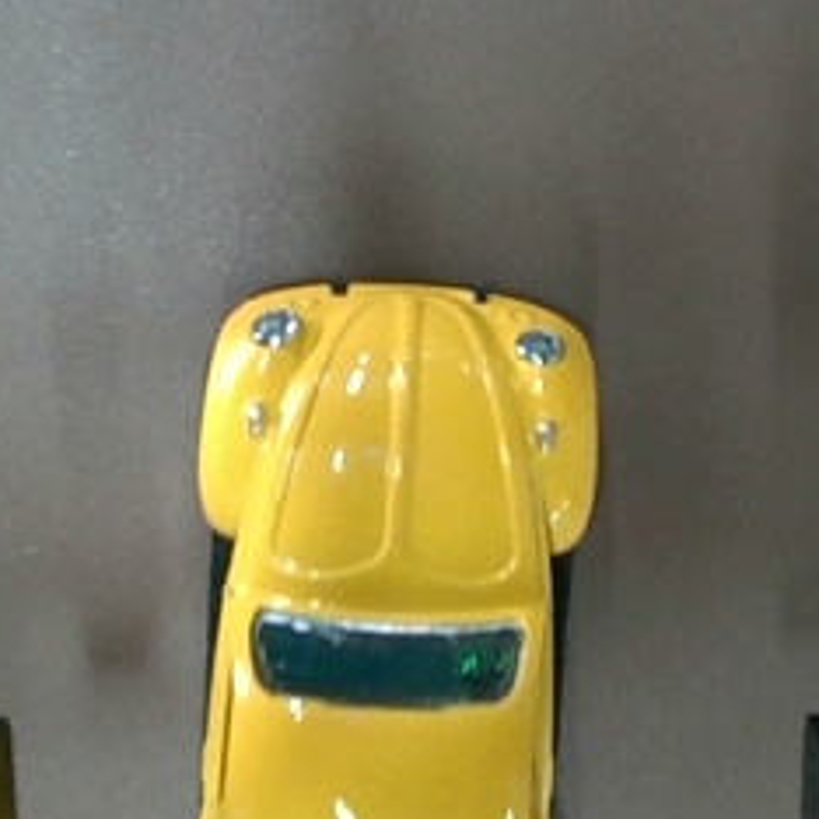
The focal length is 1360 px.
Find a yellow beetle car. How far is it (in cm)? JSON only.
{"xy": [397, 439], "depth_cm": 15.5}
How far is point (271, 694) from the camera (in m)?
0.150
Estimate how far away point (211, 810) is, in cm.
15.4
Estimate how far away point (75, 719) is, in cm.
17.9
